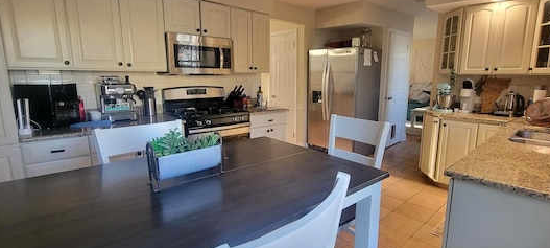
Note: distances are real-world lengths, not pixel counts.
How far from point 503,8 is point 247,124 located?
9.45 feet

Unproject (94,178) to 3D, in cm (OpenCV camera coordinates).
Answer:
(-75, 23, 118)

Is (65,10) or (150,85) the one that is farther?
(150,85)

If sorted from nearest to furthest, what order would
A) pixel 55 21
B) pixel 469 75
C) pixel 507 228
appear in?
pixel 507 228, pixel 55 21, pixel 469 75

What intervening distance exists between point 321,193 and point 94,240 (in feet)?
2.31

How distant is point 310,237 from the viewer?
57 cm

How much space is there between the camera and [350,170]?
1247mm

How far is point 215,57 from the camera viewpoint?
315 centimetres

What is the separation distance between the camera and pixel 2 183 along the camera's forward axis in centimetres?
111

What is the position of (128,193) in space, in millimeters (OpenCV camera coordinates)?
(-534, 253, 1043)

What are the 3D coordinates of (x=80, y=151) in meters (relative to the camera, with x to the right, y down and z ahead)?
(-1.51, 0.21, 2.23)

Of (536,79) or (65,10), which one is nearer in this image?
(65,10)

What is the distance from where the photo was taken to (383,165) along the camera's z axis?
3.73 meters

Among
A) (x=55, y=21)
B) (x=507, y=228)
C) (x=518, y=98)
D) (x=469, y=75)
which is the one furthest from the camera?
(x=469, y=75)

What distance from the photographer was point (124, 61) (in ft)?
8.59

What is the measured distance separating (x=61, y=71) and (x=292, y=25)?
10.0 feet

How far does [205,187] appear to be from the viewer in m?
1.08

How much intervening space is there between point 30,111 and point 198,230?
2389 mm

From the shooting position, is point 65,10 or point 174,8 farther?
point 174,8

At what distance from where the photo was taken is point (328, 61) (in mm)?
4136

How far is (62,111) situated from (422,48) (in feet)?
23.1

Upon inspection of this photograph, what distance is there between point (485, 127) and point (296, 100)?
2.64 metres

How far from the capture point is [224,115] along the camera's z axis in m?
2.99
